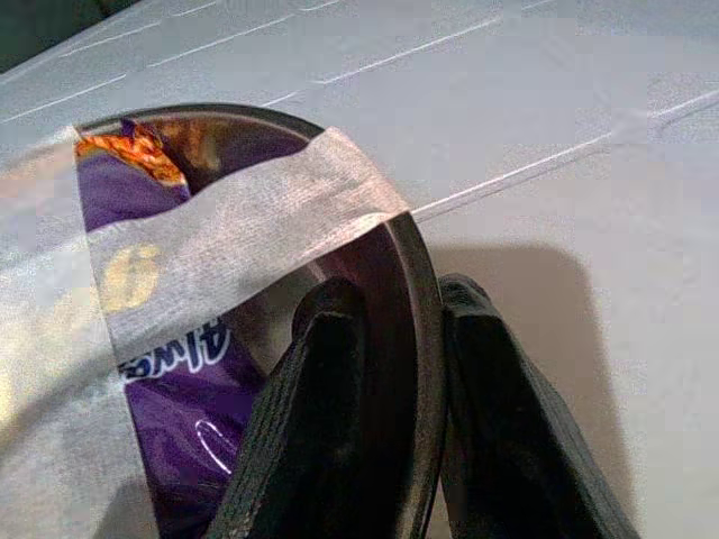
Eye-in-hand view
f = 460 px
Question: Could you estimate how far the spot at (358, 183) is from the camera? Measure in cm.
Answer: 10.5 cm

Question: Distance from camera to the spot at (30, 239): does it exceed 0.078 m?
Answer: yes

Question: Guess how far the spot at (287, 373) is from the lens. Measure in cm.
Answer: 6.9 cm

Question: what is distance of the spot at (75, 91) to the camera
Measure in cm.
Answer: 31.8 cm

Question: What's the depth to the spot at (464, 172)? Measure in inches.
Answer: 6.3 in

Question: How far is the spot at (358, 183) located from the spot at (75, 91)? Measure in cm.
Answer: 31.1 cm

